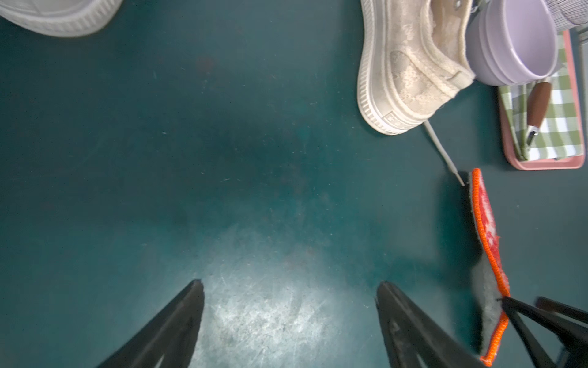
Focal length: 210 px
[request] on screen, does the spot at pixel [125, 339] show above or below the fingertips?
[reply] below
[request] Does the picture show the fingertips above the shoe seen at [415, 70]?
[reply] no
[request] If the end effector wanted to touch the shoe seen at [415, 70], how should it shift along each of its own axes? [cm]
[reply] 10.6 right, 8.7 up, 13.5 forward
